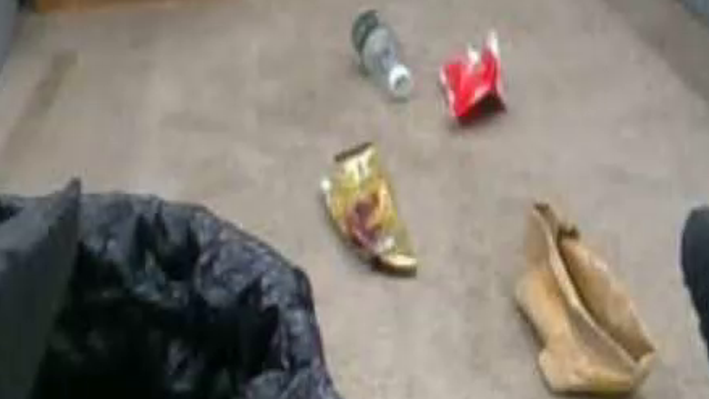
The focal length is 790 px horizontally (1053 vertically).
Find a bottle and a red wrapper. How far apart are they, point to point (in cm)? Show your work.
Bottle: at (377, 44), depth ≈ 121.1 cm
Red wrapper: at (474, 76), depth ≈ 109.5 cm
Offset across the image ≈ 13.7 cm
Depth offset = 121.1 − 109.5 = 11.6 cm
Straight-line distance = √(offset across the image² + depth offset²) = √(13.7² + 11.6²) = 18.0 cm
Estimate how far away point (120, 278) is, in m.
0.384
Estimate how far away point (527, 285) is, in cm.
77.5
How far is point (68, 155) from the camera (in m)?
1.090
